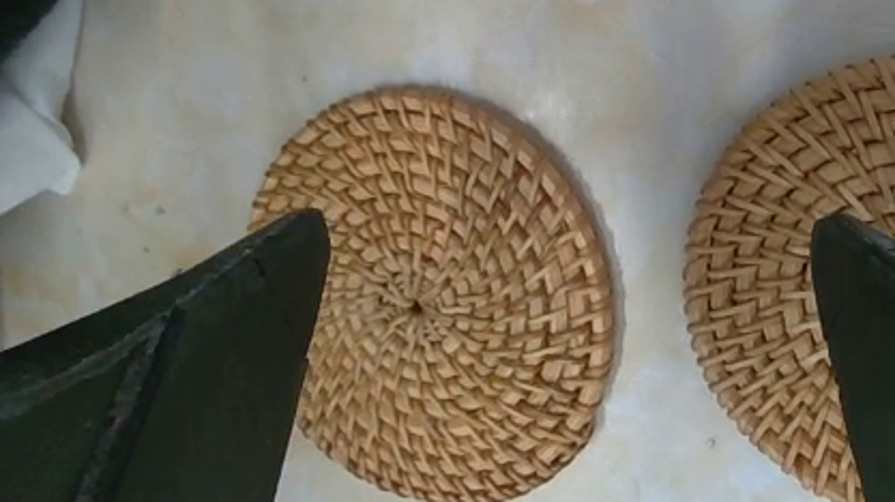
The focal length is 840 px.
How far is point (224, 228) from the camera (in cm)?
24.0
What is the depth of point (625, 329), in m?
0.196
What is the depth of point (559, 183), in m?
0.194
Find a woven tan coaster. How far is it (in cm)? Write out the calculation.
Position in the image: (464, 329)
Endpoints: (396, 91), (488, 501)
Size in the image = √((488 − 396)² + (501 − 91)²) = 420 px
Real size ≈ 10.6 cm
Distance from the camera = focal length × real size ÷ size in the image = 840 × 10.6 ÷ 420 = 21.2 cm
